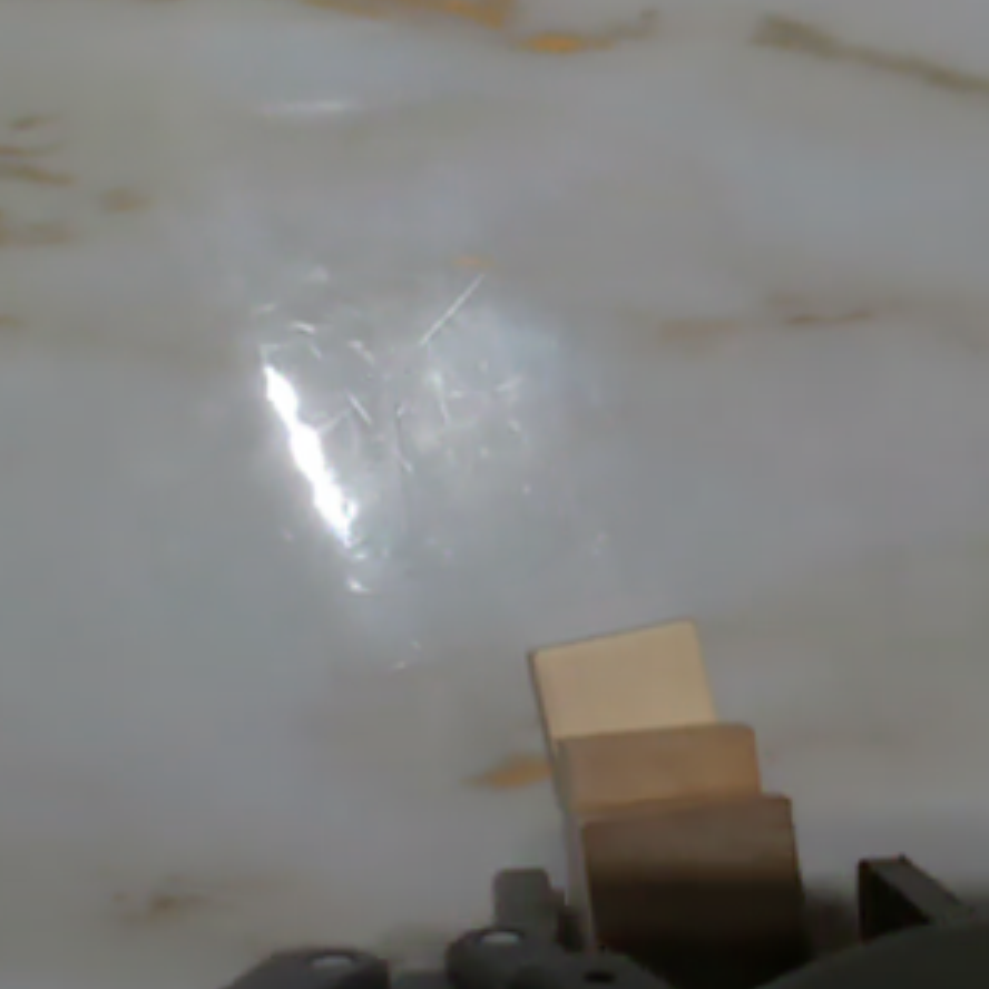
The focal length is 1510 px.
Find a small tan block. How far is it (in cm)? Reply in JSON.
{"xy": [619, 683], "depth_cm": 28.6}
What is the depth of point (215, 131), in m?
0.302
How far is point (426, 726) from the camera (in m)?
0.294
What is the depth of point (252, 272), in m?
0.300
